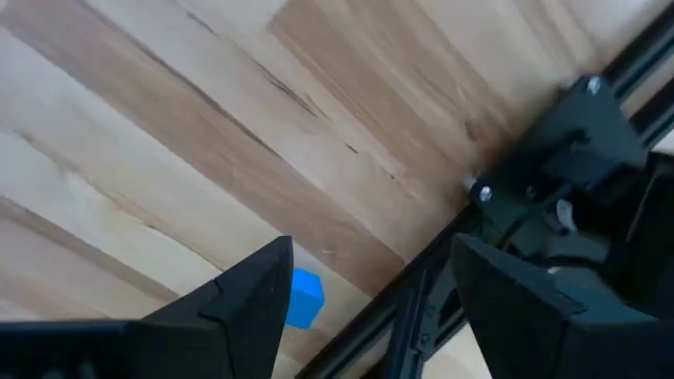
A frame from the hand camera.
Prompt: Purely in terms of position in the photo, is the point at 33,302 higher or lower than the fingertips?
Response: Lower

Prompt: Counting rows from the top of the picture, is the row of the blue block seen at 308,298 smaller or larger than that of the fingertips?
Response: Larger

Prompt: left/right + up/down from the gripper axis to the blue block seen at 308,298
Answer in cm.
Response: Left 3.6 cm, then down 10.3 cm

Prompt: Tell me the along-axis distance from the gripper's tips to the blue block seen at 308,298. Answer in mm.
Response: 108 mm

